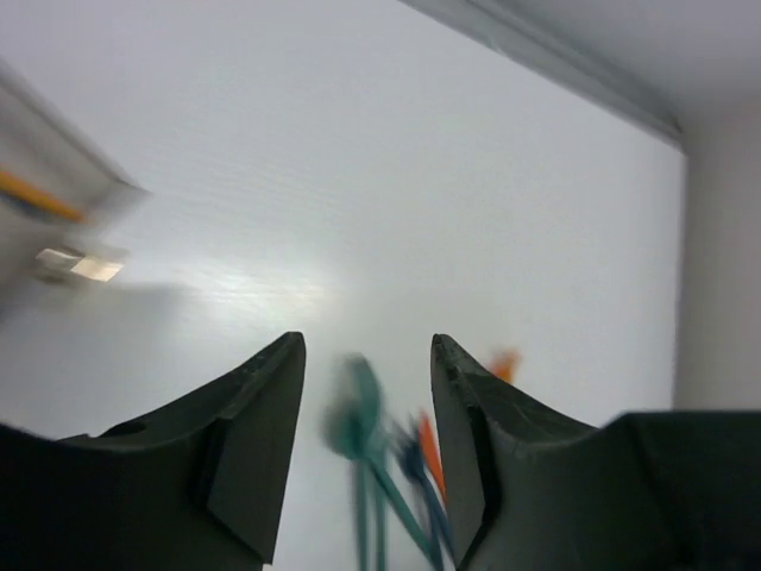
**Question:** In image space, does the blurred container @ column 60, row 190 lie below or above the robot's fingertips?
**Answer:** In the picture, the blurred container @ column 60, row 190 is above the robot's fingertips.

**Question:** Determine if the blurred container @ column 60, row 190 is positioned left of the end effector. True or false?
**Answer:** True

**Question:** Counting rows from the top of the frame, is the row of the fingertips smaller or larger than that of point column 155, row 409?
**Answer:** The row number is smaller for the fingertips.

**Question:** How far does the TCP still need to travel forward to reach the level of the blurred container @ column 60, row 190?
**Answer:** The blurred container @ column 60, row 190 is 0.095 m ahead.

